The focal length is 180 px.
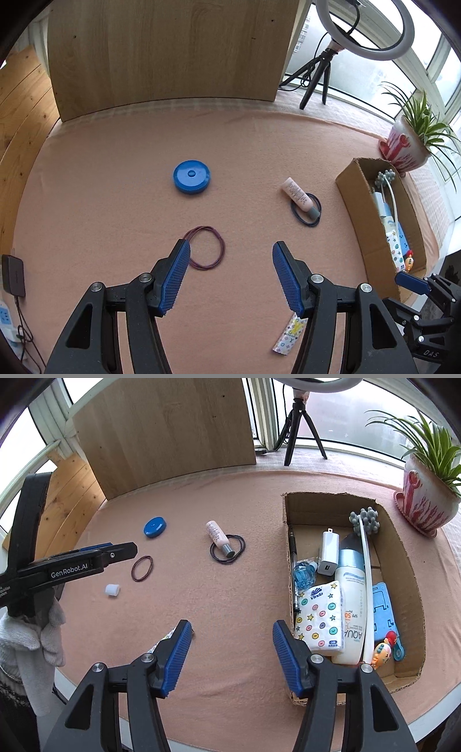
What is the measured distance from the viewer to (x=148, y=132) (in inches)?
10.67

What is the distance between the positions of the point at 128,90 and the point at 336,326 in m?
0.561

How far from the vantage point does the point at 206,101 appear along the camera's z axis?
0.338 m

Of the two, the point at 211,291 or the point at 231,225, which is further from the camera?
the point at 231,225

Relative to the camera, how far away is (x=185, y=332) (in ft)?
0.486

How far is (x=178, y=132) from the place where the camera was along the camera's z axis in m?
0.280

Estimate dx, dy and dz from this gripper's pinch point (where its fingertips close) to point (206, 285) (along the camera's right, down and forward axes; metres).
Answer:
(-0.028, 0.065, 0.049)

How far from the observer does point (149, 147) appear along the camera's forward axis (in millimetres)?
255

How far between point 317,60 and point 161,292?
528 millimetres

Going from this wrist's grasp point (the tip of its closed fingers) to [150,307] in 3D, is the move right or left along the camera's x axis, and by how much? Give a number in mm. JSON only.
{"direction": "left", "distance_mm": 33}

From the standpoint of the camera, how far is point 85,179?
20.9cm

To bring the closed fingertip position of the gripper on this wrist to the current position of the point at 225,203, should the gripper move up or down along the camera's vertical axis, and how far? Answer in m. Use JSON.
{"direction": "up", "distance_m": 0.025}

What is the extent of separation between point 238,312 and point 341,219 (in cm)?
21.3

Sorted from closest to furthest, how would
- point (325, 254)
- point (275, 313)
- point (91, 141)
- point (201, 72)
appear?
1. point (275, 313)
2. point (325, 254)
3. point (91, 141)
4. point (201, 72)

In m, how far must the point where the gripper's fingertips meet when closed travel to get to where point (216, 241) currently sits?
0.079

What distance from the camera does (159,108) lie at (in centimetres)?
30.7

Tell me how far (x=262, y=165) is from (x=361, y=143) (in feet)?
1.143

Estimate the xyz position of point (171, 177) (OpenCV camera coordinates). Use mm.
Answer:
(-84, -27, 236)

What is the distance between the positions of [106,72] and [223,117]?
278 mm

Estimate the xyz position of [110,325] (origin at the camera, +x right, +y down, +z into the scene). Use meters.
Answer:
(-0.053, 0.056, 0.048)

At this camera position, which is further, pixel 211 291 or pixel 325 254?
pixel 325 254

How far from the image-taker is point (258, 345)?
0.494 ft

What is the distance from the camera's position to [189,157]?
0.844ft

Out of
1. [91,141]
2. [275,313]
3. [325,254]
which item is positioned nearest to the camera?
[275,313]

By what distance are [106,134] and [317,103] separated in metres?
0.553

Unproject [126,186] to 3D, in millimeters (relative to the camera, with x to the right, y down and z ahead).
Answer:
(-147, -14, 218)
